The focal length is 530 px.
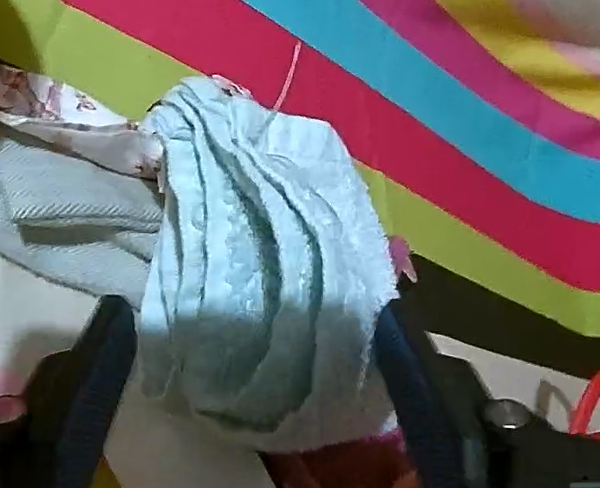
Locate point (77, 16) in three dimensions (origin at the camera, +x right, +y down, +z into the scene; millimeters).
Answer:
(-94, -94, 196)

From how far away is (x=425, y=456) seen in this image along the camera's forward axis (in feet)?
0.294

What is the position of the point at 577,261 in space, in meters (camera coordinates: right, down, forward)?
(0.265, 0.025, 0.460)

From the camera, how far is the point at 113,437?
13.9 centimetres

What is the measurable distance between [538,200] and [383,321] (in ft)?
1.306

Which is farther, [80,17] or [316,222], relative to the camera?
[80,17]

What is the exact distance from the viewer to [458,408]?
3.39 inches

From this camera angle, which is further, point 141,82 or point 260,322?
point 141,82

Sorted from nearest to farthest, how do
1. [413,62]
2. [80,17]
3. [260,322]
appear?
1. [260,322]
2. [80,17]
3. [413,62]

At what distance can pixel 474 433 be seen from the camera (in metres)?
0.080

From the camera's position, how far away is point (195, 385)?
11.9 centimetres

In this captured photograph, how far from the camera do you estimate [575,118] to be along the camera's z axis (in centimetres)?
46.7

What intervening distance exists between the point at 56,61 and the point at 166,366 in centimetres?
13.3

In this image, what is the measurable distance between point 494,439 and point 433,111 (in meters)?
0.330

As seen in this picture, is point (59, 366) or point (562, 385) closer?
point (59, 366)

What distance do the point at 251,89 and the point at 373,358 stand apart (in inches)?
6.82

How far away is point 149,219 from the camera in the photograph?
0.155m

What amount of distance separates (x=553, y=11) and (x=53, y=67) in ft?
1.323

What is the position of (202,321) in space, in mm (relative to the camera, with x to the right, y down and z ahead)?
(-21, 17, 114)

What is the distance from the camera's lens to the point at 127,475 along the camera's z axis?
13.8 cm

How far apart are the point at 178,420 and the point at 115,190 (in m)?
0.068

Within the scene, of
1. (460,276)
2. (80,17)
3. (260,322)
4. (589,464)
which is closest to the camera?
(589,464)

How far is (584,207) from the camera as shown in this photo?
470 mm
